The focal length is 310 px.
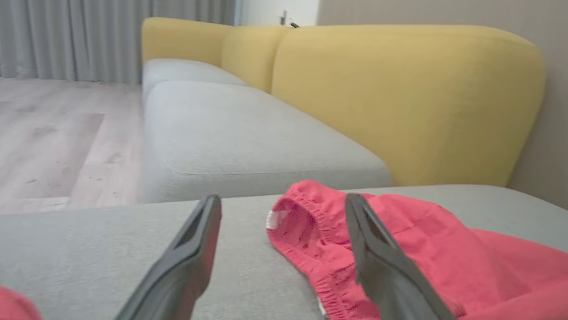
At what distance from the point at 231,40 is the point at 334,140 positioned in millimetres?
1807

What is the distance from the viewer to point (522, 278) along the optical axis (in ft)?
0.952

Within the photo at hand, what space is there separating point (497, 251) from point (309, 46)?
115.2 centimetres

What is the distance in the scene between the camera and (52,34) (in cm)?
285.0

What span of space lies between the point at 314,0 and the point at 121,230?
6.150 feet

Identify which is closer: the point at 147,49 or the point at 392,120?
the point at 392,120

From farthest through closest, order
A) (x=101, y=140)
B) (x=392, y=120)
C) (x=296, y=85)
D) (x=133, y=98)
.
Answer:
(x=133, y=98) → (x=101, y=140) → (x=296, y=85) → (x=392, y=120)

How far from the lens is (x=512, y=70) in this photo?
0.698 meters

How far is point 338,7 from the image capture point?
5.471 feet

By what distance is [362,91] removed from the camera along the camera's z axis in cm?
97.3

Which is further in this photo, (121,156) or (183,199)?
(121,156)

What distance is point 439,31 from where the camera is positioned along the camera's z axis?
0.795m

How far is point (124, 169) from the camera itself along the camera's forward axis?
129.5 centimetres

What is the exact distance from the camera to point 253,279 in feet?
0.853

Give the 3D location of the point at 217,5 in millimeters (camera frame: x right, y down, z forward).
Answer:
(-694, -1611, 3338)

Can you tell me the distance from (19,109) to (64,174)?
3.754 ft

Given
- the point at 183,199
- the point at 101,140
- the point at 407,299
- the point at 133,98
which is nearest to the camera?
the point at 407,299

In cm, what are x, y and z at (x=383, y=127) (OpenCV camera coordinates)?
(27.7, -9.0, 88.5)

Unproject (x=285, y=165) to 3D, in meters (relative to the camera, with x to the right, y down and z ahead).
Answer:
(0.004, 0.012, 0.656)

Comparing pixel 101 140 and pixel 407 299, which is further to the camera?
pixel 101 140

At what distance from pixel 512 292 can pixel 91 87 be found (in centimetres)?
329.0

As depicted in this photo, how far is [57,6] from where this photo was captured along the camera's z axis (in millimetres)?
2804

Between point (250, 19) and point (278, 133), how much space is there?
247.1cm
